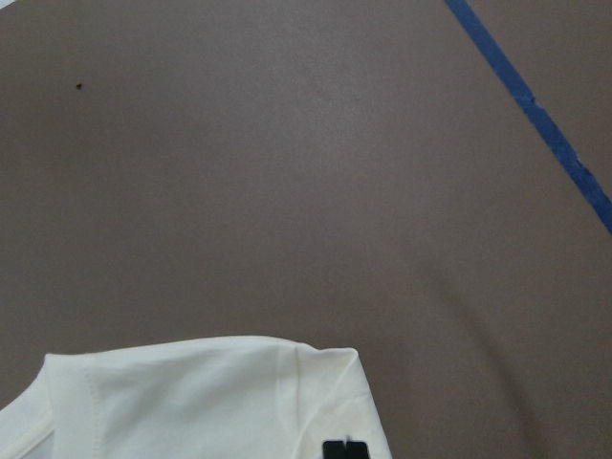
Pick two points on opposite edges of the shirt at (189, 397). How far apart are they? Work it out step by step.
True span ≈ 18.5 cm
Edges: (17, 397), (371, 397)
Span in pixels = 371 - 17 = 354 px
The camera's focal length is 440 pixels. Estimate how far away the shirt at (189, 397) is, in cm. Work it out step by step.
Distance = focal length × true span / span in pixels = 440 × 18.5 / 354 = 23.0 cm
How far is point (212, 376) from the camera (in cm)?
21.9
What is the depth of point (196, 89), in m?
0.259
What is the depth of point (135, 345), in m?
0.235
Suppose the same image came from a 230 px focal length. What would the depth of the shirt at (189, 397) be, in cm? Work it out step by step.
Distance = focal length × true span / span in pixels = 230 × 18.5 / 354 = 12.0 cm
